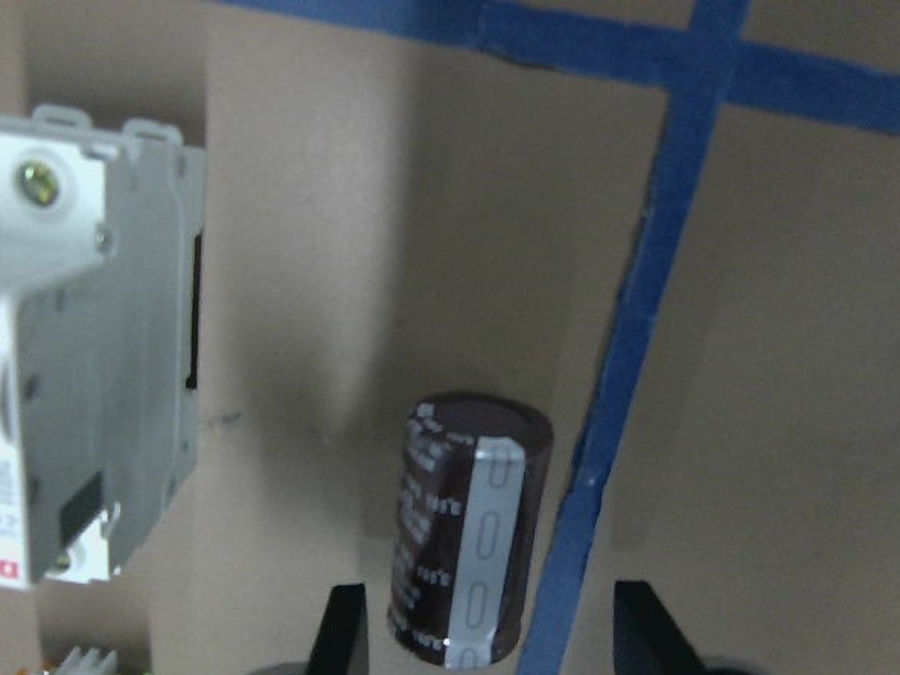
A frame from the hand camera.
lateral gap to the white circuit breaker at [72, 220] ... 65 mm left
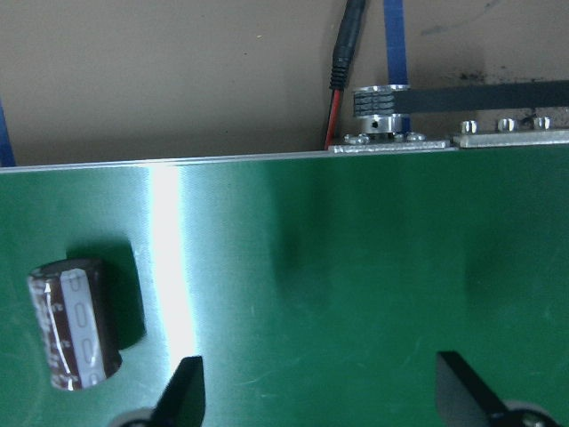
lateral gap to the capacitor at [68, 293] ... 108 mm left
